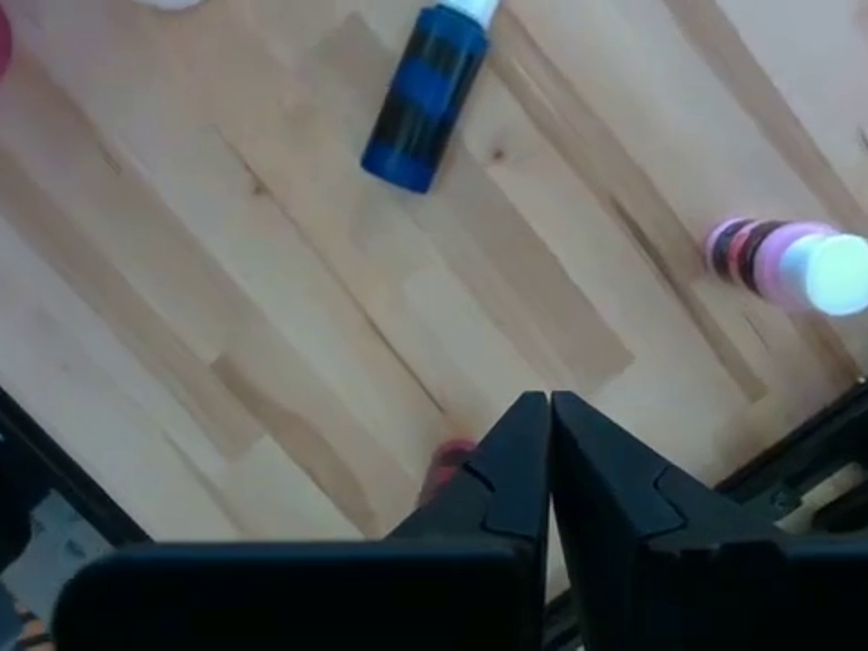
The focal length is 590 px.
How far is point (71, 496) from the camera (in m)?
0.33
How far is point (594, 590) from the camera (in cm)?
7.8
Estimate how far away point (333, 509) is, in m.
0.32
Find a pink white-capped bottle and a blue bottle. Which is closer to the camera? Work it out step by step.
Pink white-capped bottle: pixel (807, 264), depth ~ 19.4 cm
Blue bottle: pixel (445, 53), depth ~ 24.9 cm
Depths: 19.4 < 24.9
Closer: pink white-capped bottle
